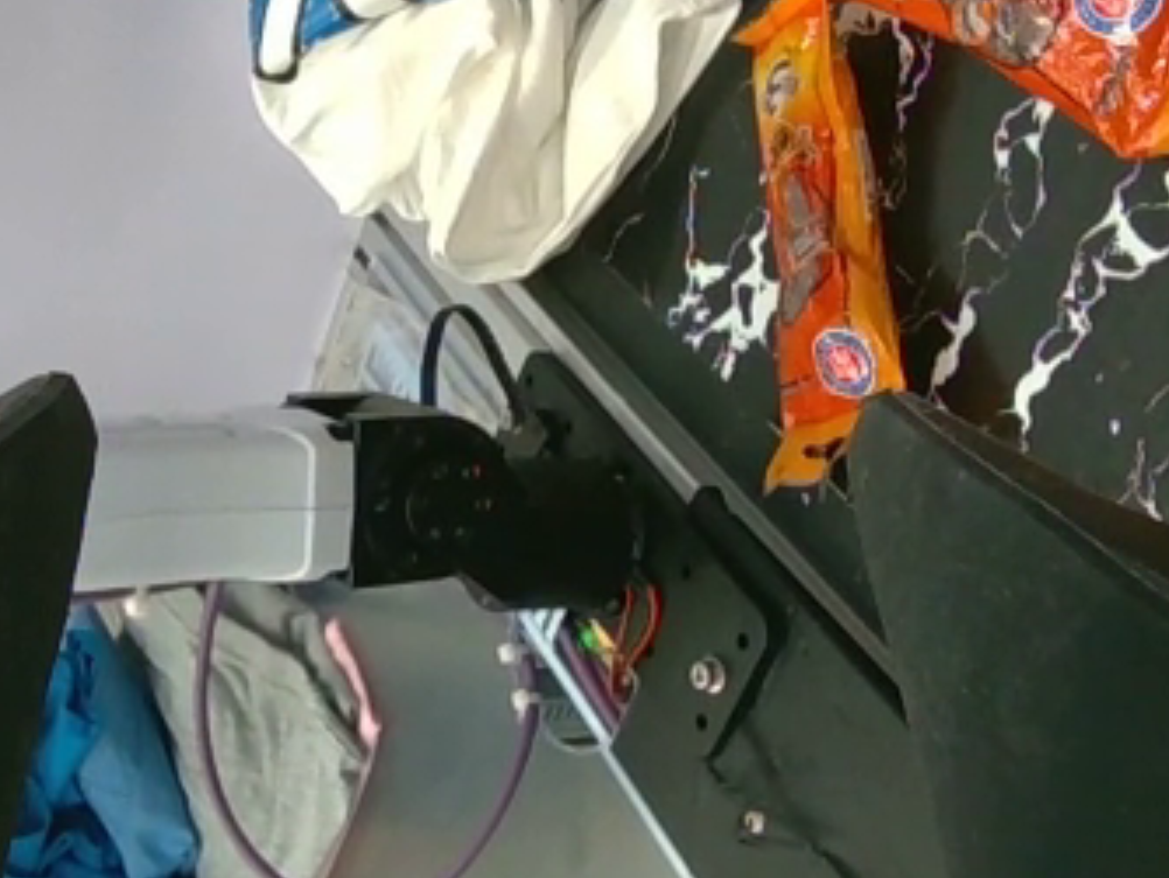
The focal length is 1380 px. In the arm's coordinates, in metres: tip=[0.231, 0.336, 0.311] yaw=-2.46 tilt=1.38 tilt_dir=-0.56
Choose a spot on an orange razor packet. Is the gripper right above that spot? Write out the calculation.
Orange razor packet: at (1132, 15)
Spot straight below the gripper: right of the image
Gap right in the image ~ -0.073 m
Gap up in the image ~ 0.152 m
Image right, in the arm's axes = (cos(yaw), sin(yaw)) = (cos(-2.46), sin(-2.46)) = (-0.777, -0.630)
Image up, in the arm's axes = (-sin(yaw), cos(yaw)) = (0.630, -0.777)
Move = gap right * image right + gap up * image up = -0.073 * (-0.777, -0.630) + 0.152 * (0.630, -0.777) = (0.152, -0.072) m
Target = tip + move = (0.231, 0.336) + (0.152, -0.072) = (0.383, 0.264) m
Distance to move = sqrt(0.152**2 + (-0.072)**2) = 0.168 m
Lined up (within 0.02 m)? 0.168 >= 0.02, so no
